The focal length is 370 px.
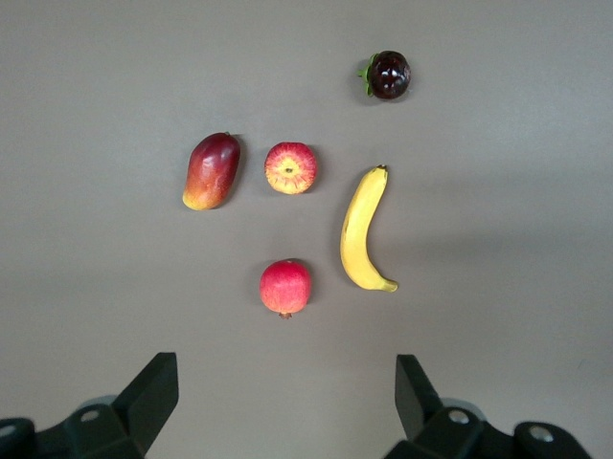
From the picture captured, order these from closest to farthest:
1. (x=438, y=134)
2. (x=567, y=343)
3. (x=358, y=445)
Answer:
1. (x=438, y=134)
2. (x=567, y=343)
3. (x=358, y=445)

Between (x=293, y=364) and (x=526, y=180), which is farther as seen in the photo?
(x=293, y=364)

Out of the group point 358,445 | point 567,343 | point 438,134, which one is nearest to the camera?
point 438,134

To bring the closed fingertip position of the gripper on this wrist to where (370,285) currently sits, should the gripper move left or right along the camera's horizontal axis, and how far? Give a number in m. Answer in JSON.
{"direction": "right", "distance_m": 0.101}

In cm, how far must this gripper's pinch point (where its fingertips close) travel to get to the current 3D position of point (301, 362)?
48.3

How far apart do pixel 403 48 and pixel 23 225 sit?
66.3cm

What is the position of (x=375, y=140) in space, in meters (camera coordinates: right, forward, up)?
(0.098, 0.545, 0.138)

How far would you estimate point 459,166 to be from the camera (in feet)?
1.78

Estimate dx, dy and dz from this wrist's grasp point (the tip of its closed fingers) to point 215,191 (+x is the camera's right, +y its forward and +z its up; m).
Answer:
(-0.125, 0.365, 0.122)

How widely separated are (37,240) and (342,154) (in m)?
0.52

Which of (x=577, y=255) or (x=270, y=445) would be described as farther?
(x=270, y=445)

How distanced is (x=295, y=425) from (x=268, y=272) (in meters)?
0.30

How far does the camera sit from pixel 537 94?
20.29 inches

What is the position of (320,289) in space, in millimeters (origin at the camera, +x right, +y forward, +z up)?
(17, 595, -89)

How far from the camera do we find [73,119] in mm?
572

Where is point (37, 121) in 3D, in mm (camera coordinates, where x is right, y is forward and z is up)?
(-426, 577, 176)

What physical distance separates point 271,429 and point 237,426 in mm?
62

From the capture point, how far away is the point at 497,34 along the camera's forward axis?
1.659 feet

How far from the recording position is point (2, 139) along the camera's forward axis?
0.59m

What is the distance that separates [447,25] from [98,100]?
0.53 metres

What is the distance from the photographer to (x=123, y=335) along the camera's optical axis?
638 millimetres

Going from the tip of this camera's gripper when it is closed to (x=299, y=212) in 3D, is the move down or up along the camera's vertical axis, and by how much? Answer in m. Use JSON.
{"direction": "up", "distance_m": 0.094}

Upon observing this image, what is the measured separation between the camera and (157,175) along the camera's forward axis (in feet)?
1.90

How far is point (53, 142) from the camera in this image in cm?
58.2

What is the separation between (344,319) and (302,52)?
0.41m

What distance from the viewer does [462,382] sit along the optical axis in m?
0.61

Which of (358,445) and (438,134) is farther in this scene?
(358,445)
